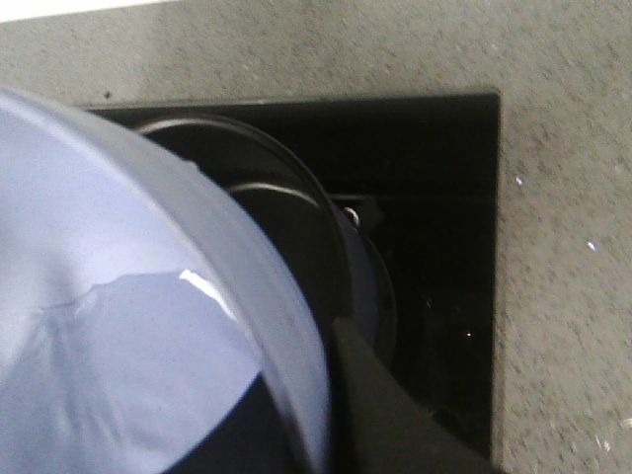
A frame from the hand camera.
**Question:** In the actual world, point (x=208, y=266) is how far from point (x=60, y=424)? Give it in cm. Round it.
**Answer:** ~12 cm.

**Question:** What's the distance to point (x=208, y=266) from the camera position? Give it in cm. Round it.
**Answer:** ~8 cm.

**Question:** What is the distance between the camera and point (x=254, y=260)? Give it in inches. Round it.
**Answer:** ~4 in.

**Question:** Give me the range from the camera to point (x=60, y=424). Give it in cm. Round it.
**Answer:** ~16 cm.

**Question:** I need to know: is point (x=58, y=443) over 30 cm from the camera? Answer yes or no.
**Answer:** No.

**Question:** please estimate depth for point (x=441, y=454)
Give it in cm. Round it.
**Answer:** ~6 cm.

